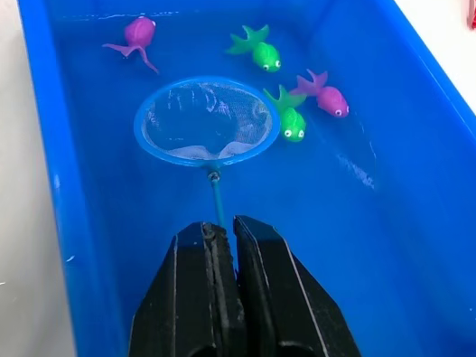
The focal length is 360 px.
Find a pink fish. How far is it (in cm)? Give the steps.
Position in the image: (331, 101)
Opposite edges: (297, 76), (346, 102)
Apparent span = sqrt((346 - 297)^2 + (102 - 76)^2) = 55 px
True span ≈ 3.4 cm
Distance = focal length * true span / apparent span = 360 * 3.4 / 55 = 22.3 cm
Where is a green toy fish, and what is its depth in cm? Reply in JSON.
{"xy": [294, 126], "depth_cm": 19.9}
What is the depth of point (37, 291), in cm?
16.0
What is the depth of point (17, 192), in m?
0.182
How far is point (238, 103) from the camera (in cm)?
18.7
